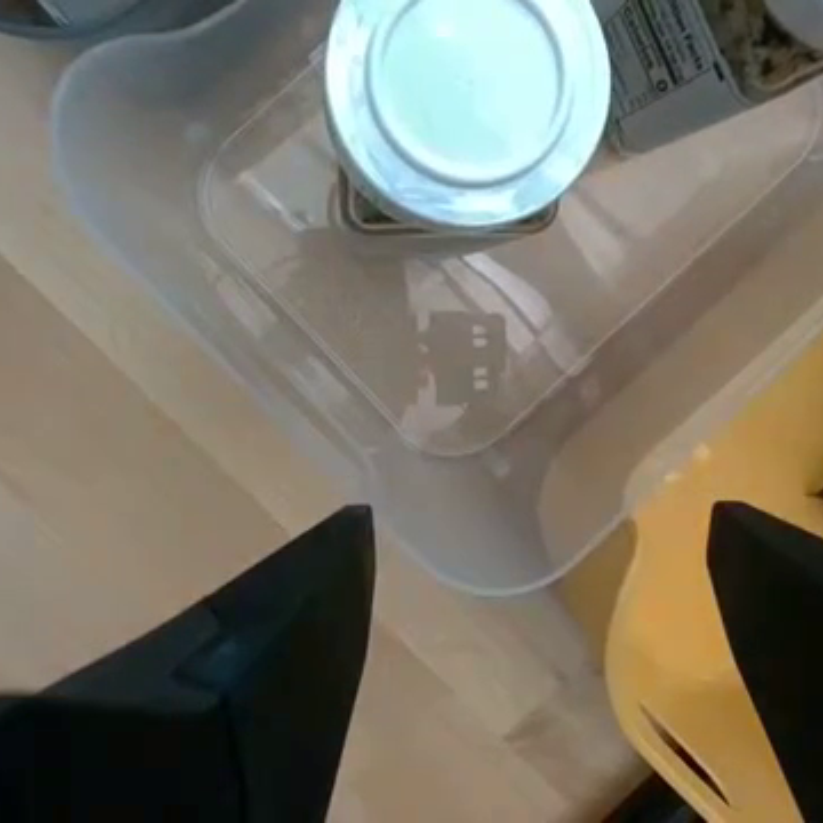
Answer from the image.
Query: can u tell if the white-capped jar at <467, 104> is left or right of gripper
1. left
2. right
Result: 1. left
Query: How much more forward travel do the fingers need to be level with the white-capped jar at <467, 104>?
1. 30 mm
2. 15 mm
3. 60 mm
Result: 1. 30 mm
